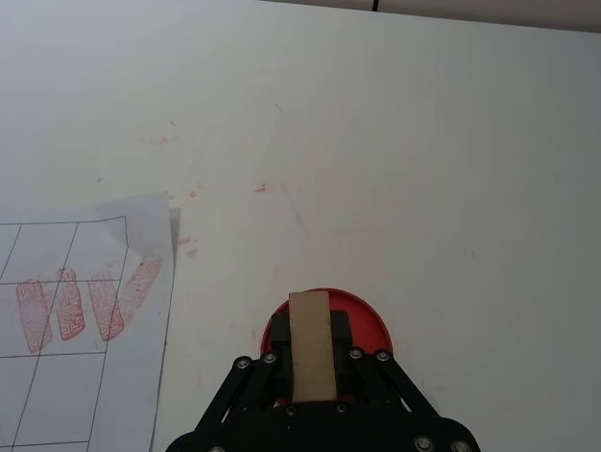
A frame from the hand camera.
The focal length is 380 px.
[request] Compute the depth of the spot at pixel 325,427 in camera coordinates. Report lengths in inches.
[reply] approx. 4.0 inches
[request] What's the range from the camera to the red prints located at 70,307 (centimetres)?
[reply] approx. 20.7 centimetres
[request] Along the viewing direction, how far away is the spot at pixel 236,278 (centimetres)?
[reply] approx. 21.9 centimetres
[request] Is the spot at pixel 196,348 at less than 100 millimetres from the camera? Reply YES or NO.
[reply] NO
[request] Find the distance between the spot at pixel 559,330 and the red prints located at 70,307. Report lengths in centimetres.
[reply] approx. 27.0 centimetres
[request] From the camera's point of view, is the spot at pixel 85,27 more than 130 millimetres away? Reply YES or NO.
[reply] YES
